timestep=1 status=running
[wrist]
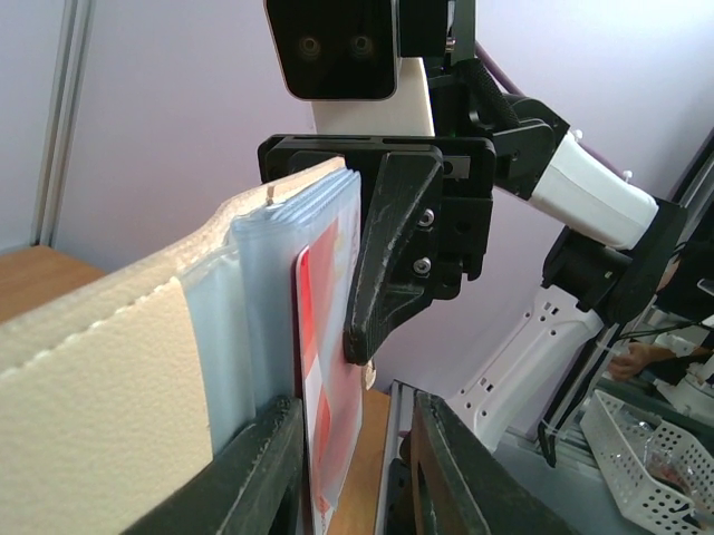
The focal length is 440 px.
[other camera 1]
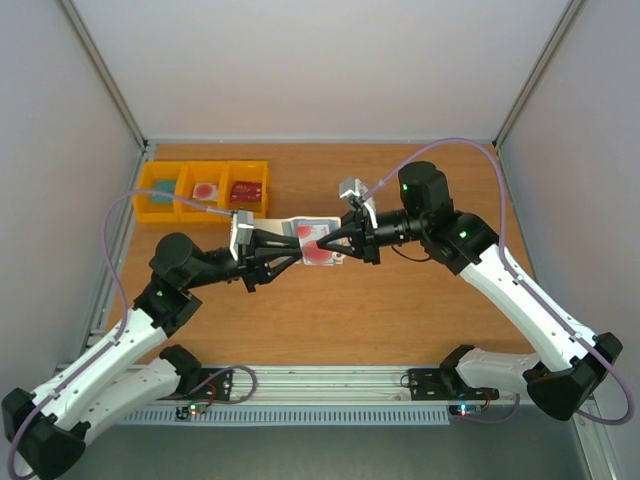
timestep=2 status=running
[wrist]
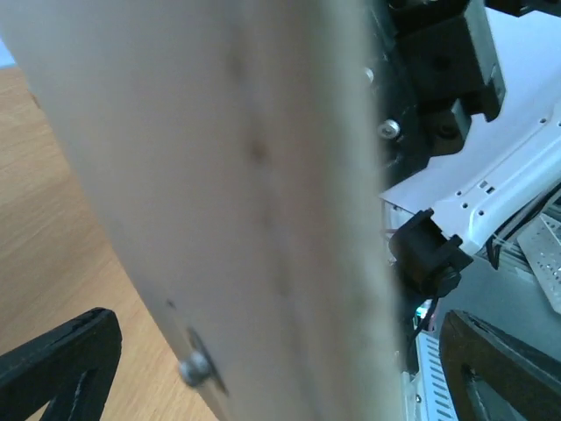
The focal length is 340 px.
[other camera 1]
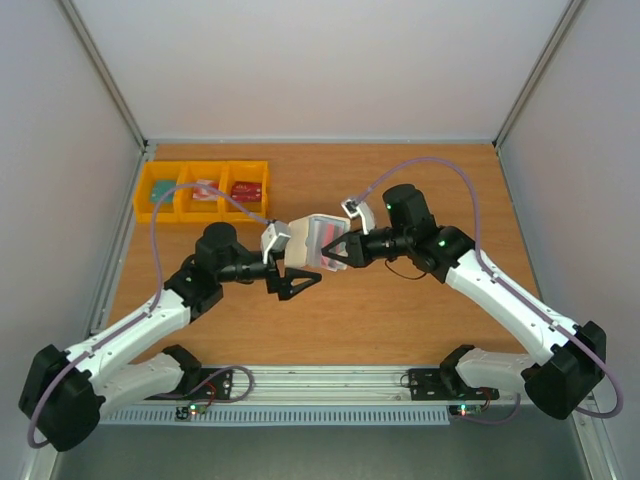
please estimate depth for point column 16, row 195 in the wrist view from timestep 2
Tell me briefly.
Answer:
Maybe 40 cm.
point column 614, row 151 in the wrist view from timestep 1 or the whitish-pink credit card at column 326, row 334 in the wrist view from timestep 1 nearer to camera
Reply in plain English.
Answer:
The whitish-pink credit card at column 326, row 334 in the wrist view from timestep 1, it seems.
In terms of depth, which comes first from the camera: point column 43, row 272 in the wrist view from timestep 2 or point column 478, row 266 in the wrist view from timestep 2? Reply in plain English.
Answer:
Looks like point column 43, row 272 in the wrist view from timestep 2.
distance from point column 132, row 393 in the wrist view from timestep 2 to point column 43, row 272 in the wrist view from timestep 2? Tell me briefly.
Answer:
Roughly 16 cm.
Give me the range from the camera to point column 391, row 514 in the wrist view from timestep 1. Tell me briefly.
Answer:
52 cm.
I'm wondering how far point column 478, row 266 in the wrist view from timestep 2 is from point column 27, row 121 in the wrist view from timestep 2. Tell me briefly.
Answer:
Close to 83 cm.
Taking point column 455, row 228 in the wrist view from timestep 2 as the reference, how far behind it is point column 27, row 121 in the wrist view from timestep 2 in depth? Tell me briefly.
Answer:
12 cm more distance.
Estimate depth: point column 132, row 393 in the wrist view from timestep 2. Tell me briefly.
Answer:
The depth is 29 cm.
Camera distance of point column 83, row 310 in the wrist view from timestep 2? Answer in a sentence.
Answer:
Point column 83, row 310 in the wrist view from timestep 2 sits about 33 cm away.
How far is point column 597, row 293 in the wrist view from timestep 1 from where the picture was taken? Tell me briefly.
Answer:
Its depth is about 42 cm.
